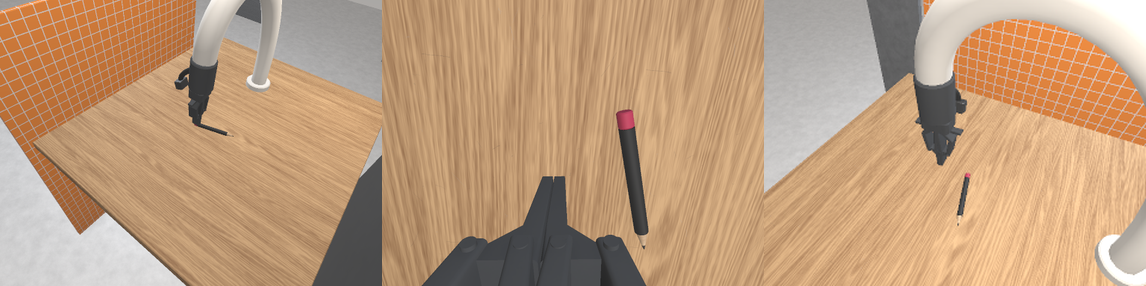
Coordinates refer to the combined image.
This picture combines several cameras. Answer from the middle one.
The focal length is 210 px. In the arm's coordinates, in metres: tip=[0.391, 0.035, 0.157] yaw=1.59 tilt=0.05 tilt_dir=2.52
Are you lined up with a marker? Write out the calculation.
Marker: at (633, 173)
Going straight down, the gripper lands at: (558, 153)
Offset right in the picture ≈ 0.058 m
Offset up in the picture ≈ -0.014 m
Picture right, in the arm's axes = (cos(yaw), sin(yaw)) = (cos(1.59), sin(1.59)) = (-0.019, 1.000)
Picture up, in the arm's axes = (-sin(yaw), cos(yaw)) = (-1.000, -0.019)
Move = offset right × picture right + offset up × picture up = 0.058 × (-0.019, 1.000) + (-0.014) × (-1.000, -0.019) = (0.013, 0.058) m
New position = tip + move = (0.391, 0.035) + (0.013, 0.058) = (0.404, 0.093) m
Distance to move = √(0.013² + 0.058²) = 0.059 m
Lined up (within 0.02 m)? 0.059 ≥ 0.02, so no
